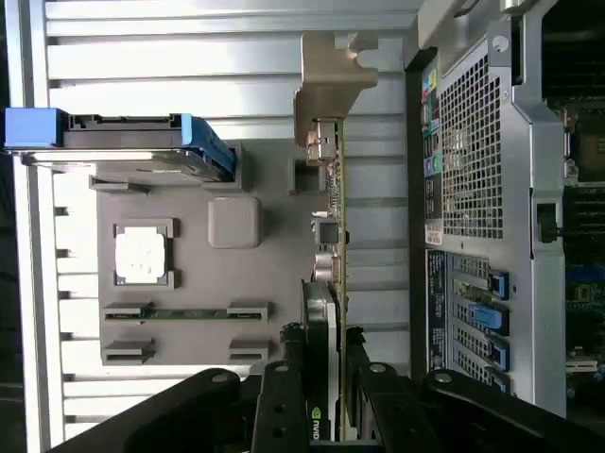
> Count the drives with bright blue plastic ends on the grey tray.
One
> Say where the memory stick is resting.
The memory stick is in a pair of holders on the grey tray.
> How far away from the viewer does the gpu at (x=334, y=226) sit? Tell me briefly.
About 15.2 cm from the camera.
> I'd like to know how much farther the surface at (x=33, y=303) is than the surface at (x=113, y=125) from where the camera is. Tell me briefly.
Close to 15.5 cm.
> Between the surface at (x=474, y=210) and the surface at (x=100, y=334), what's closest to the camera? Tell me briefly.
Closer: the surface at (x=474, y=210)
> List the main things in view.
Gripper, graphics card, grey tray, drive with blue ends, metal computer chassis
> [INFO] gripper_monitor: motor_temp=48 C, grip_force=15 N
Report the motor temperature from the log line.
The motor temperature is 48 C.
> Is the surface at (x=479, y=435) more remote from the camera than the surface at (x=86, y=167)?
No
